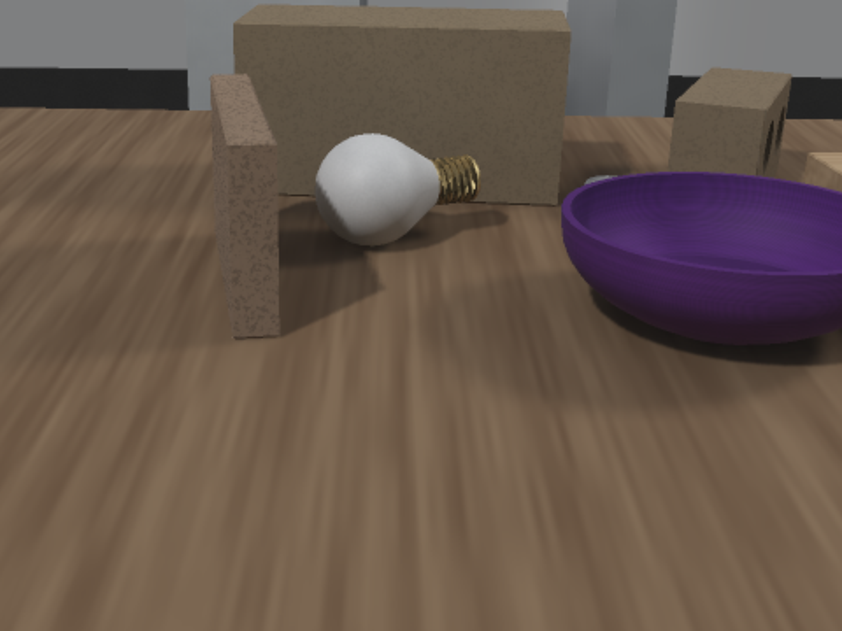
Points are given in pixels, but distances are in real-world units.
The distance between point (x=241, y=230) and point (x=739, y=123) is 17 cm.
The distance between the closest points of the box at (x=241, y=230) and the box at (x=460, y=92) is 4 cm.
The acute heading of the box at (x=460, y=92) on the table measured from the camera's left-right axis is 3 degrees.
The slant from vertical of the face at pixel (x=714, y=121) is 0 degrees.
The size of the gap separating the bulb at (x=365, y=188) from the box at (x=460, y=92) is 2 cm.
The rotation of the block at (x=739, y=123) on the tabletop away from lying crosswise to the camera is 68 degrees.
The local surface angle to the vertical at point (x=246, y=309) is 0 degrees.
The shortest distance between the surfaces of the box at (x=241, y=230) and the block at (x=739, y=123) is 13 cm.
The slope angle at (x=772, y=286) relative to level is 87 degrees.
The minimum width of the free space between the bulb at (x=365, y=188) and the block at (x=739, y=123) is 7 cm.
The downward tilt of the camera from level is 22 degrees.
